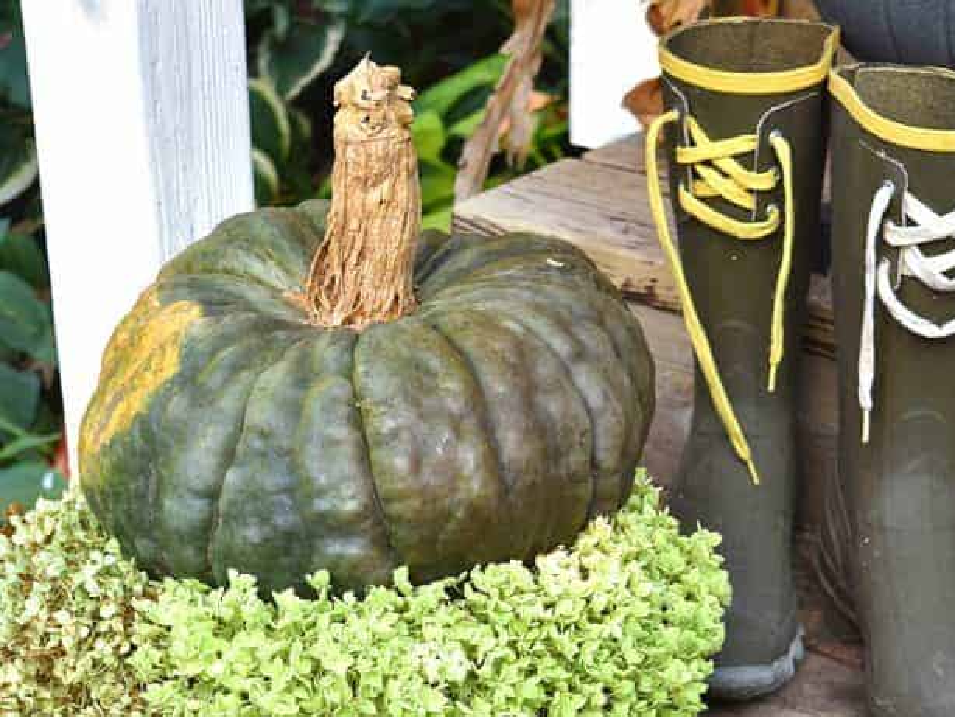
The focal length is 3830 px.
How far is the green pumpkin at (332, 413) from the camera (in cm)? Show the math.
Endpoints: (89, 399), (654, 395)
Actual span ~ 29.8 cm
Span in the image = sqrt((654 - 89)**2 + (399 - 395)**2) = 565 px
Depth = focal length * actual span / span in the image = 3830 * 29.8 / 565 = 202.0 cm
